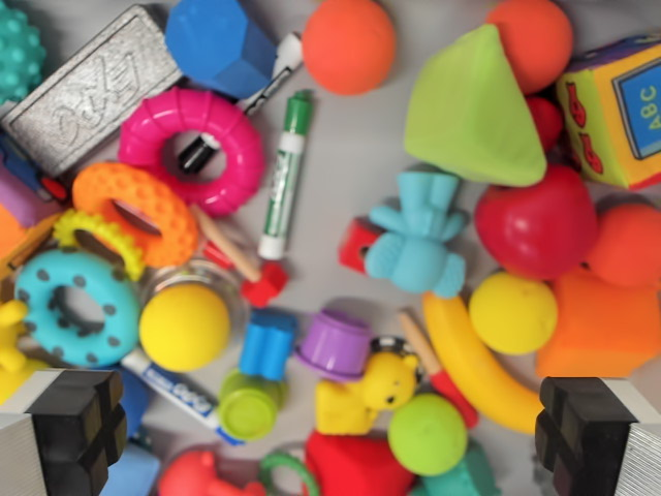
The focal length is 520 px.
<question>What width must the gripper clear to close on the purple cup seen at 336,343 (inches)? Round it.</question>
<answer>Something like 2 in.</answer>
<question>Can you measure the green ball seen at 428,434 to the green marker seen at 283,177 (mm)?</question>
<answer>About 222 mm.</answer>
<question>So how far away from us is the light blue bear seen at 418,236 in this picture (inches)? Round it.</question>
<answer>15 in from the camera.</answer>
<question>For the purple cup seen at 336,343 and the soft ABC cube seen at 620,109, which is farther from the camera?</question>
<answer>The purple cup.</answer>
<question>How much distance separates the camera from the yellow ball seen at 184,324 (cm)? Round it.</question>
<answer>Around 36 cm.</answer>
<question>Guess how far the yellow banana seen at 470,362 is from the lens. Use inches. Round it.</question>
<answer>I'd say 16 in.</answer>
